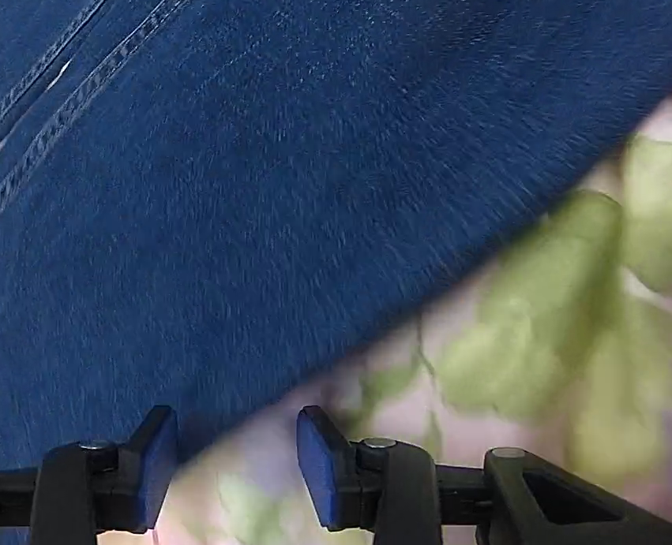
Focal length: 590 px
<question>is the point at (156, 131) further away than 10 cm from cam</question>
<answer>Yes</answer>
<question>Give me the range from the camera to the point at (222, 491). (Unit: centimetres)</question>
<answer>That's 15 cm.</answer>
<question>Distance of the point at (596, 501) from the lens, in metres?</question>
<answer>0.08 m from the camera.</answer>
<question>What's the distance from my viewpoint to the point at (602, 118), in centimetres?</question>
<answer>I'd estimate 12 cm.</answer>
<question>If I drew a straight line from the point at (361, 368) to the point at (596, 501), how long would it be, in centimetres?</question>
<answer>Somewhere around 7 cm.</answer>
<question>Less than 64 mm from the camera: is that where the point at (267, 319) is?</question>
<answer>No</answer>
